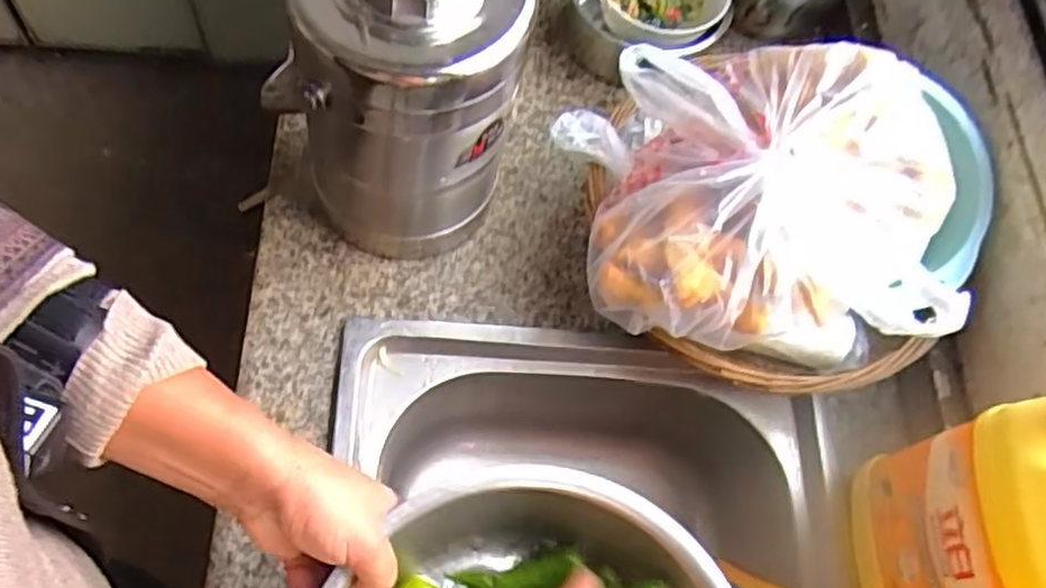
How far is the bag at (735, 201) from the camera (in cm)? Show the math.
Endpoints: (552, 138), (945, 141)
Physical span ~ 27.7 cm
Apparent span = sqrt((945 - 552)**2 + (141 - 138)**2) = 393 px
Focal length ~ 760 px
Distance from the camera = focal length * physical span / apparent span = 760 * 27.7 / 393 = 53.6 cm
